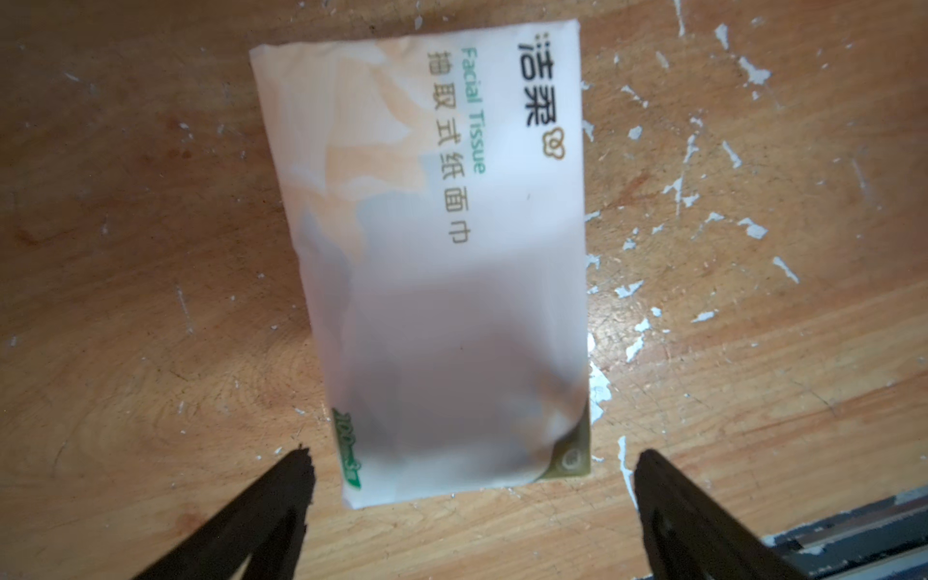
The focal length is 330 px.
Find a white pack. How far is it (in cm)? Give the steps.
Position in the image: (427, 136)
Endpoints: (414, 36), (451, 492)
Span in the image = √((451 − 414)² + (492 − 36)²) = 457 px
Real span ≈ 12.5 cm
Distance = focal length × real span ÷ span in the image = 330 × 12.5 ÷ 457 = 9.0 cm
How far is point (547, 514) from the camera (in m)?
0.18
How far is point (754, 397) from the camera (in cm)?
17.2
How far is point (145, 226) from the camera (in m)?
0.14
